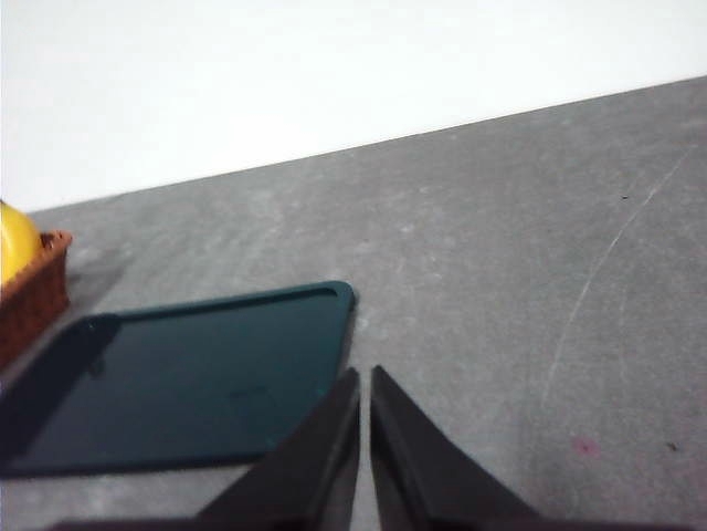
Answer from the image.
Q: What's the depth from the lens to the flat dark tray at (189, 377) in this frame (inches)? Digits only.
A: 13.8
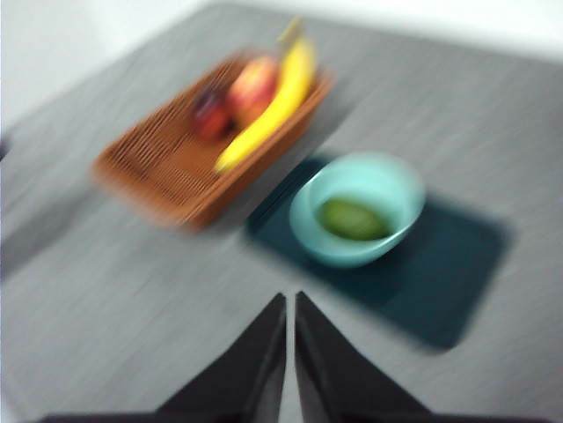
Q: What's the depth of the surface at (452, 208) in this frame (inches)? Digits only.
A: 17.9
